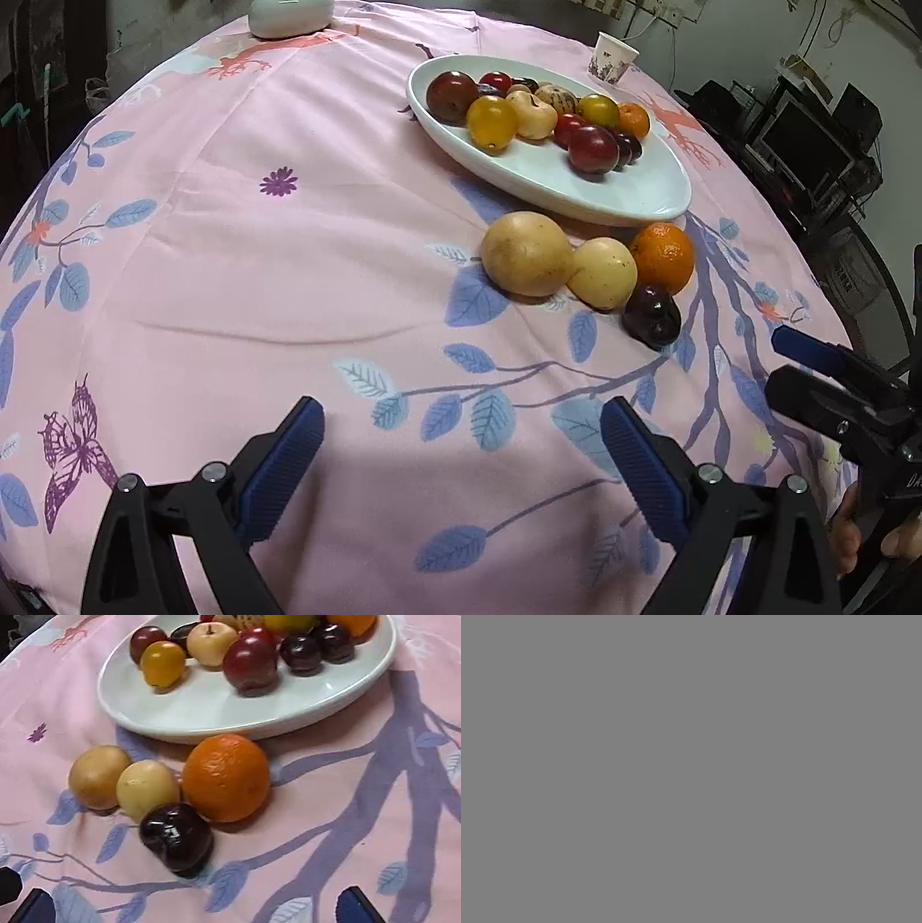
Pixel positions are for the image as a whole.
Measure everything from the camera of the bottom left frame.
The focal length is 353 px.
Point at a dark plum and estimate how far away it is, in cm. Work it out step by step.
Pixel: (178, 838)
Edge pixels: (158, 859), (201, 817)
Size in the image = sqrt((201 - 158)^2 + (859 - 817)^2) = 60 px
True size: about 3.0 cm
Depth = focal length * true size / size in the image = 353 * 3.0 / 60 = 17.6 cm
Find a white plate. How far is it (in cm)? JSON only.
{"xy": [202, 711], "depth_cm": 25.8}
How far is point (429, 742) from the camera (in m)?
0.180
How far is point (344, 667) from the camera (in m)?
0.243
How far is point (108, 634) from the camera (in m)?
0.458
